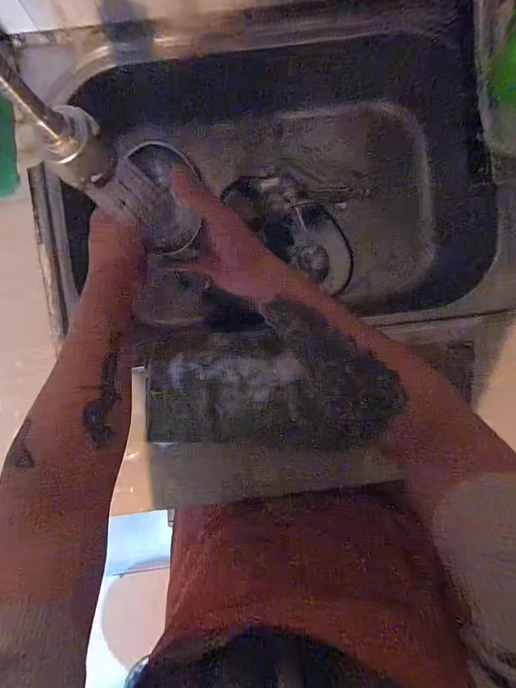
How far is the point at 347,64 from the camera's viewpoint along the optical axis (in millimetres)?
470

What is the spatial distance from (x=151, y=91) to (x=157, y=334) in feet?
1.063

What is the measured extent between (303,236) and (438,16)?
294mm

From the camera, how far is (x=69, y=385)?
314mm

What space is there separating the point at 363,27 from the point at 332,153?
149 millimetres

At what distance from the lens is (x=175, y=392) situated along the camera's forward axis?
44.7 centimetres

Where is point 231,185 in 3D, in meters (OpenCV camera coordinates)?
(-0.045, -0.254, 0.561)

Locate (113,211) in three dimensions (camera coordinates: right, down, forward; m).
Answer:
(-0.161, -0.146, 0.377)

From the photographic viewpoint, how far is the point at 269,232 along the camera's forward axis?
0.574 metres

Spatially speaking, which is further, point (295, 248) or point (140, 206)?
point (295, 248)

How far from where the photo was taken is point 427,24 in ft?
1.375

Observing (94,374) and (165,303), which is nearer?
(94,374)

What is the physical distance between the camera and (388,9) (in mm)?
419

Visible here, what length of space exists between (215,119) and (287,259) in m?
0.232

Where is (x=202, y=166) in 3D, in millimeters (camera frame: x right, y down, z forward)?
(-88, -275, 537)

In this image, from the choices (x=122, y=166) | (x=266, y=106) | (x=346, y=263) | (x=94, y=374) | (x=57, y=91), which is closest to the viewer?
(x=94, y=374)

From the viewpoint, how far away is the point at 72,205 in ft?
1.399

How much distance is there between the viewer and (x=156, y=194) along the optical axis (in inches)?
15.43

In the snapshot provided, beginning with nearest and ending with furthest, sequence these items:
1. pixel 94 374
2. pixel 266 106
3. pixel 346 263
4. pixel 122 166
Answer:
pixel 94 374
pixel 122 166
pixel 266 106
pixel 346 263

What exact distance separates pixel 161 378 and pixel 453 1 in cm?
54.4

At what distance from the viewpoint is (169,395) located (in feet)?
1.465

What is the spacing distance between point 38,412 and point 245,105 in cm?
48.2
